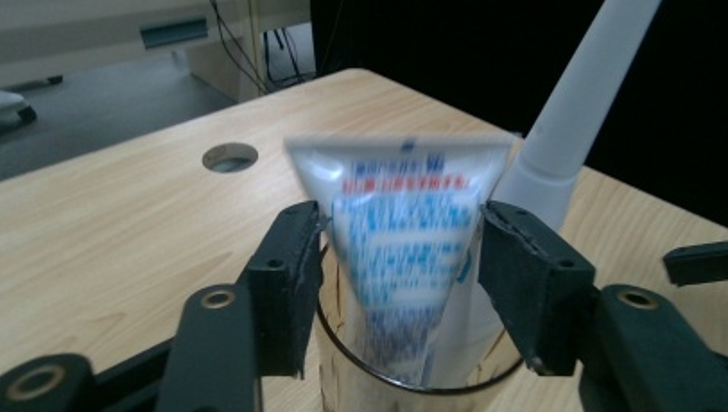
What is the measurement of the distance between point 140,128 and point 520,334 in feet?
5.272

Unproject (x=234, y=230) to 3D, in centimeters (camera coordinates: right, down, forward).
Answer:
(-9.6, 1.8, 28.7)

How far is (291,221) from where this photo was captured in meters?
0.090

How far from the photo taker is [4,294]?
23.3 centimetres

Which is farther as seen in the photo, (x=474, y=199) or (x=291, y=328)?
(x=474, y=199)

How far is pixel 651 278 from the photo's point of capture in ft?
0.911

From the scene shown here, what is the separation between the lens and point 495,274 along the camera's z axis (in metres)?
0.093

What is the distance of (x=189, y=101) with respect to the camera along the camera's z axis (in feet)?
5.215

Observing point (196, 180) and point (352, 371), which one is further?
point (196, 180)

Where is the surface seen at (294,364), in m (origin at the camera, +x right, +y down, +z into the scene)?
(-0.013, 0.031, 0.075)

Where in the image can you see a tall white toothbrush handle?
(576, 103)

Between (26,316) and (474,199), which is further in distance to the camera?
(26,316)

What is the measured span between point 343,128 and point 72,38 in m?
1.040

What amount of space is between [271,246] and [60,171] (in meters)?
0.345

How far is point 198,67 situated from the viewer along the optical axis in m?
1.703

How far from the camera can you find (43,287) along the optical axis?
23.8 cm

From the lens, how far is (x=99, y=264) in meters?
0.254
